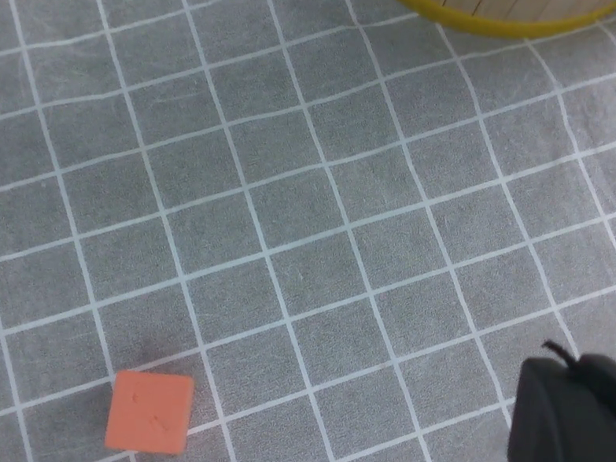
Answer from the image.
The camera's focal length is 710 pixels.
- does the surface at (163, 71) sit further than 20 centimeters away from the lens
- Yes
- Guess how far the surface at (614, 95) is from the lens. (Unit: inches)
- ~17.4 inches
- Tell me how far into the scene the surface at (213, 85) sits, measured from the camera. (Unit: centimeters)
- ~42.4 centimeters
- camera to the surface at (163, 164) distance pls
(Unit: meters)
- ~0.406 meters
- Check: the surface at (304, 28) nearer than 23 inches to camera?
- Yes
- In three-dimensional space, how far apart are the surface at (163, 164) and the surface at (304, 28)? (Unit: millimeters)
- ~122 millimeters
